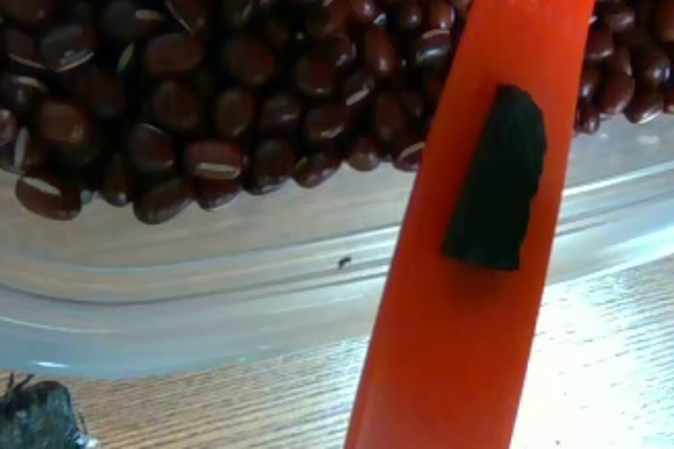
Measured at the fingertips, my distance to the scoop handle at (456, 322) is 3 centimeters.
